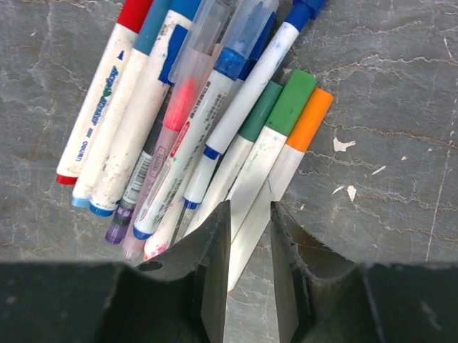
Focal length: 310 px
### Compute the depth of the orange cap seen at (317, 106) in camera coordinates. A rough figure will do.
Depth: 6 inches.

### Moving forward 0.6 inches along where it's aimed, does the hand stay short of the green cap seen at (254, 123)? Reply YES or NO.
YES

